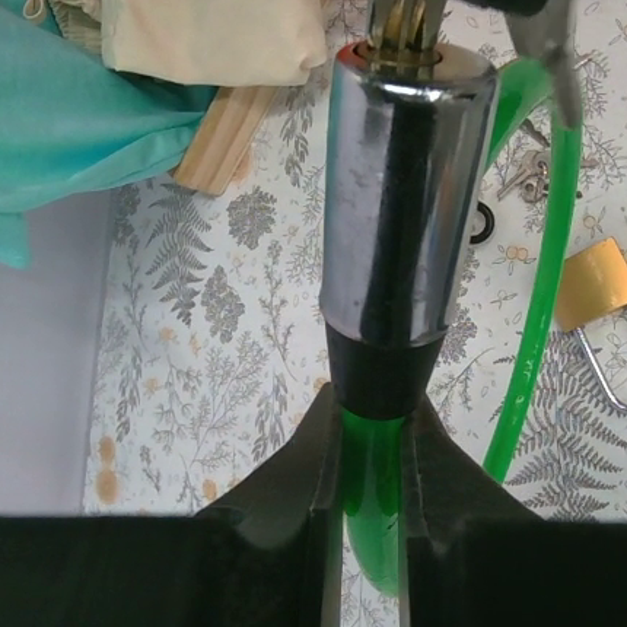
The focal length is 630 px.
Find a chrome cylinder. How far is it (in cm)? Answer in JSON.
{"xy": [410, 117], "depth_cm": 7.3}
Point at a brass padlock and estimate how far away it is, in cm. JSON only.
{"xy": [598, 290], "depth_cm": 41.1}
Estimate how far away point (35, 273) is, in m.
0.659
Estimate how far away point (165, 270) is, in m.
0.654
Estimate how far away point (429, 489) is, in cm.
8.3
